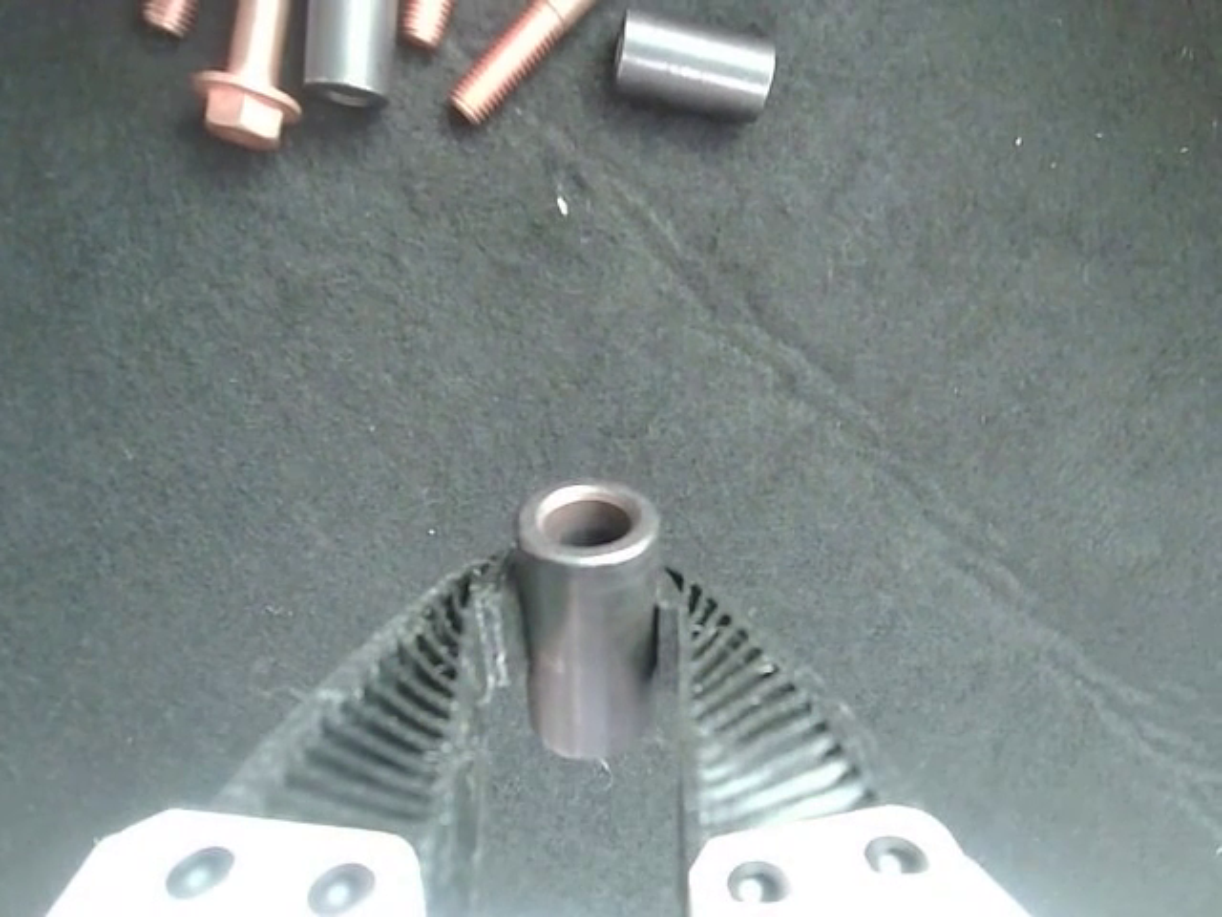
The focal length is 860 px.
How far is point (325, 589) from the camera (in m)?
0.209
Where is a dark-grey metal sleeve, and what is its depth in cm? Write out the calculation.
Pixel: (589, 640)
Edges: (588, 484), (588, 761)
Span in the image = 761 - 484 = 277 px
Real span: about 4.1 cm
Distance from the camera = focal length * real span / span in the image = 860 * 4.1 / 277 = 12.7 cm
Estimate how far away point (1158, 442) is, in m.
0.250
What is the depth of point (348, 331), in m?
0.206
